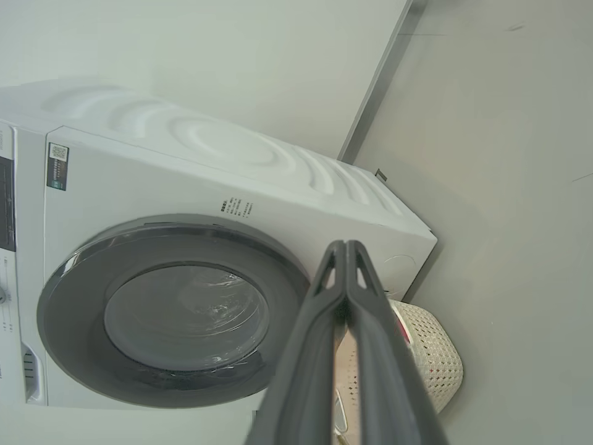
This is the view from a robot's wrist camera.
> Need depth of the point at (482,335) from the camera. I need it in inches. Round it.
19
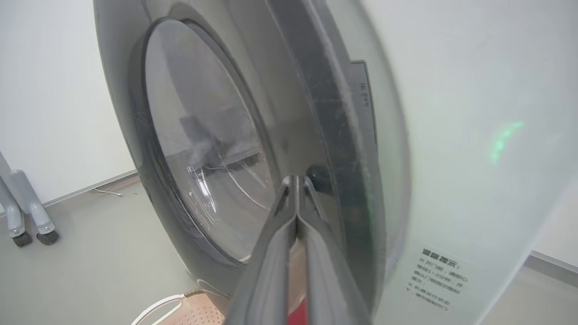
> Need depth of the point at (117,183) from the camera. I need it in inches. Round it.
39
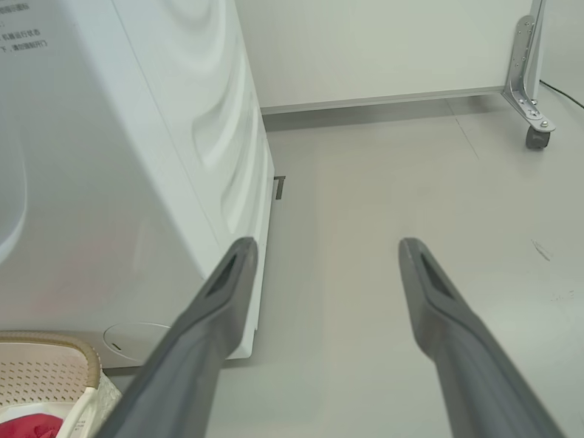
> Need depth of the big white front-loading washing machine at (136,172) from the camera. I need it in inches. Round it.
11
